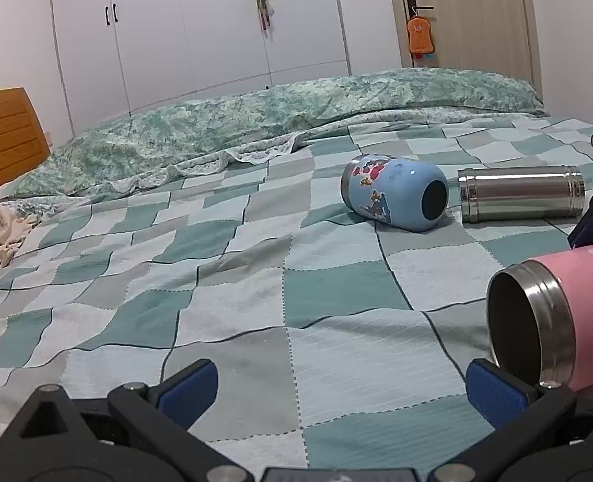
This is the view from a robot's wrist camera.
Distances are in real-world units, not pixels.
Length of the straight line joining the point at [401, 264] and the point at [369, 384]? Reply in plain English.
A straight line from the point at [401, 264] to the point at [369, 384] would be 161 millimetres long.
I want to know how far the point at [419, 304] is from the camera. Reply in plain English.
The camera is separated from the point at [419, 304] by 299 millimetres.
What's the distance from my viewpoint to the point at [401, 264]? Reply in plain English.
From the viewpoint of this photo, the point at [401, 264] is 366 millimetres away.
